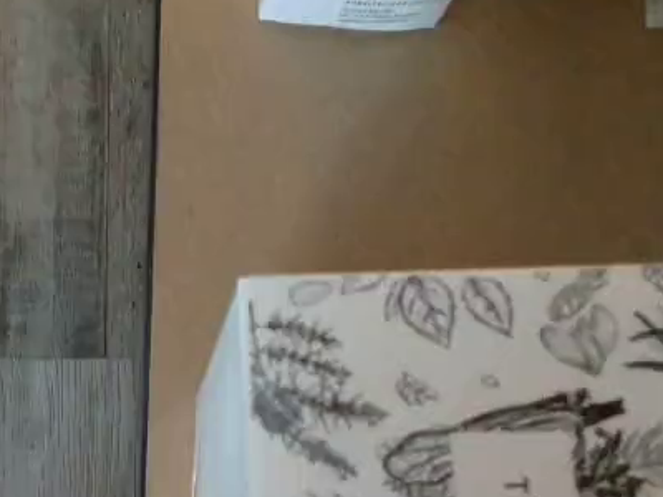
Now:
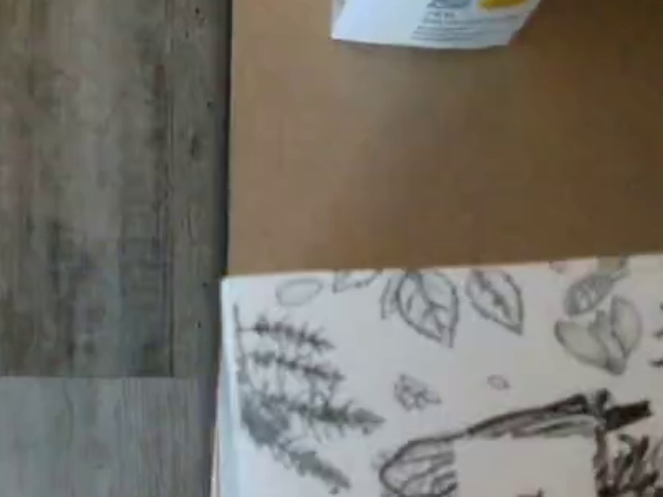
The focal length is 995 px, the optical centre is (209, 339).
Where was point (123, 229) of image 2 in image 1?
[58, 210]
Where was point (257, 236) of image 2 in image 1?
[183, 216]
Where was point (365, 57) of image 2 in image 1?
[292, 38]
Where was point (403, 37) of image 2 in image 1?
[330, 19]
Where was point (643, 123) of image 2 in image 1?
[566, 107]
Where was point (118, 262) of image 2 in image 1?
[52, 243]
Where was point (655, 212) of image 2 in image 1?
[576, 196]
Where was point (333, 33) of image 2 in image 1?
[261, 15]
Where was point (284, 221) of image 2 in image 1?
[209, 201]
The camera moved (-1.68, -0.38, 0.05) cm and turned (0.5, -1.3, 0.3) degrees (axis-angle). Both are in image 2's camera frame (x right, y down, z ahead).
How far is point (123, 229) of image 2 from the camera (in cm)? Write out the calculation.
In image 1: (58, 210)
Lens distortion: small
With the camera's turn undone = (58, 210) rotated by (-0.5, 1.3, -0.3) degrees = (81, 220)
Shift in x = 81 - 123 = -42 px
Pixels from centre = 81 - 209 = -128 px
Depth = (focal length * move right - pixels from centre * move ahead) / shift = (995 * (-1.68) - (-128) * 0.05) / (-42) = (-1671.6 - (-6.4)) / (-42) = -1665.2 / (-42) = 39.6 cm
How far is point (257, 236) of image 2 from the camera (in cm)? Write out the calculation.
In image 1: (183, 216)
Lens distortion: small
With the camera's turn undone = (183, 216) rotated by (-0.5, 1.3, -0.3) degrees = (205, 225)
Shift in x = 205 - 257 = -52 px
Pixels from centre = 205 - 209 = -4 px
Depth = (focal length * move right - pixels from centre * move ahead) / shift = (995 * (-1.68) - (-4) * 0.05) / (-52) = (-1671.6 - (-0.2)) / (-52) = -1671.4 / (-52) = 32.1 cm
